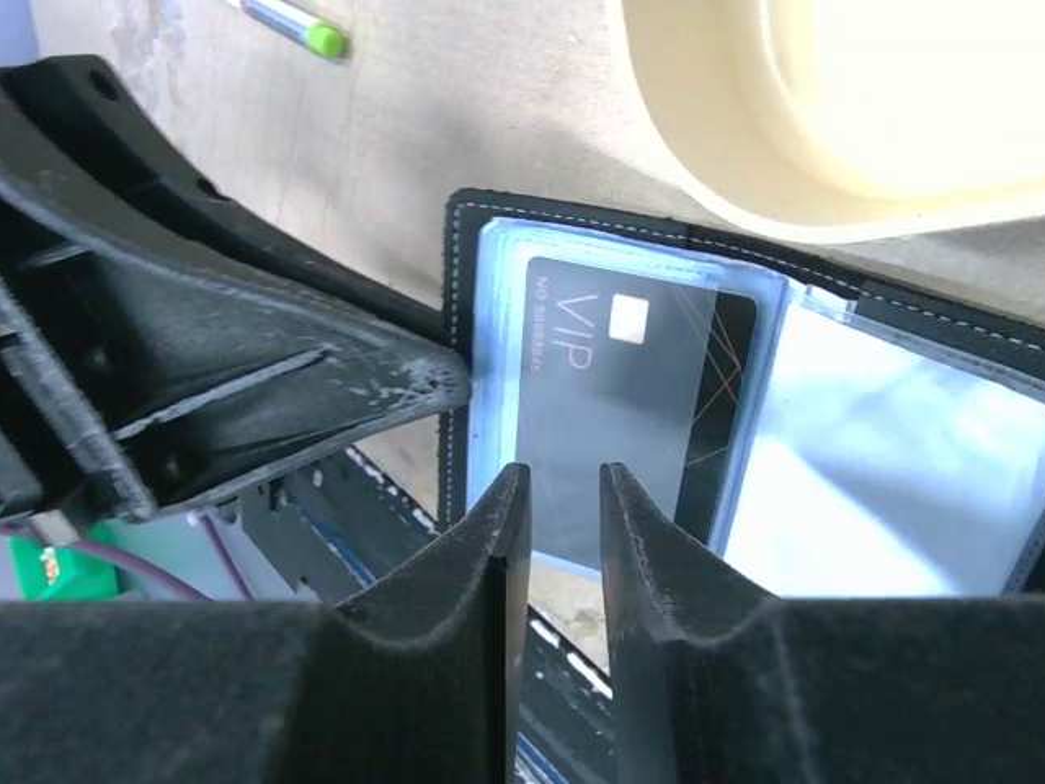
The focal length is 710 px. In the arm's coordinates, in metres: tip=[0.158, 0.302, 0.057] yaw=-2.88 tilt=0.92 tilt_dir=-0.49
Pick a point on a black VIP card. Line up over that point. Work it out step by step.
Black VIP card: at (637, 342)
Where the gripper would land: (656, 436)
Offset right in the picture ≈ -0.004 m
Offset up in the picture ≈ 0.023 m
Picture right, in the arm's axes = (cos(yaw), sin(yaw)) = (cos(-2.88), sin(-2.88)) = (-0.966, -0.259)
Picture up, in the arm's axes = (-sin(yaw), cos(yaw)) = (0.259, -0.966)
Move = offset right × picture right + offset up × picture up = -0.004 × (-0.966, -0.259) + 0.023 × (0.259, -0.966) = (0.010, -0.021) m
New position = tip + move = (0.158, 0.302) + (0.010, -0.021) = (0.168, 0.281) m
Distance to move = √(0.010² + (-0.021)²) = 0.023 m
Lined up to begin with (within 0.02 m)? 0.023 ≥ 0.02, so no
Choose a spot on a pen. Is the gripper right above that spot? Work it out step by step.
Pen: at (325, 36)
Where the gripper would land: (656, 436)
Offset right in the picture ≈ -0.143 m
Offset up in the picture ≈ 0.104 m
Picture right, in the arm's axes = (cos(yaw), sin(yaw)) = (cos(-2.88), sin(-2.88)) = (-0.966, -0.259)
Picture up, in the arm's axes = (-sin(yaw), cos(yaw)) = (0.259, -0.966)
Move = offset right × picture right + offset up × picture up = -0.143 × (-0.966, -0.259) + 0.104 × (0.259, -0.966) = (0.165, -0.063) m
New position = tip + move = (0.158, 0.302) + (0.165, -0.063) = (0.323, 0.239) m
Distance to move = √(0.165² + (-0.063)²) = 0.177 m
Lined up (within 0.02 m)? 0.177 ≥ 0.02, so no
